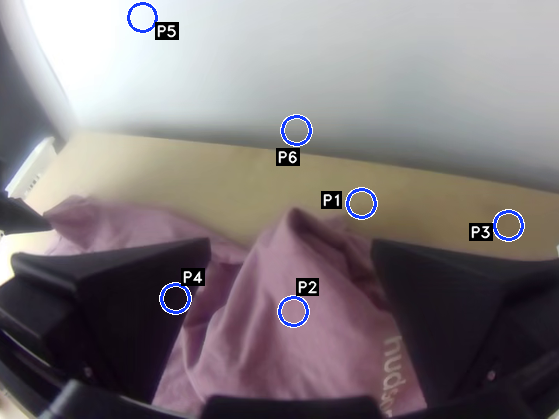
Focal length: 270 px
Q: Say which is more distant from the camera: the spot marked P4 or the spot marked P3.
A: The spot marked P3.
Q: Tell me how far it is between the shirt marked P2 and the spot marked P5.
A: Approx. 0.515m.
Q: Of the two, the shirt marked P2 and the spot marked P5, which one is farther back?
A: The spot marked P5.
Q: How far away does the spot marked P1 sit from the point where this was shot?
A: Approx. 0.259m.
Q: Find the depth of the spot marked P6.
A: Approx. 0.435m.
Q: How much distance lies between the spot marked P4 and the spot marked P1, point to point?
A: Approx. 0.217m.
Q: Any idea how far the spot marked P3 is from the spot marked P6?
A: Approx. 0.350m.
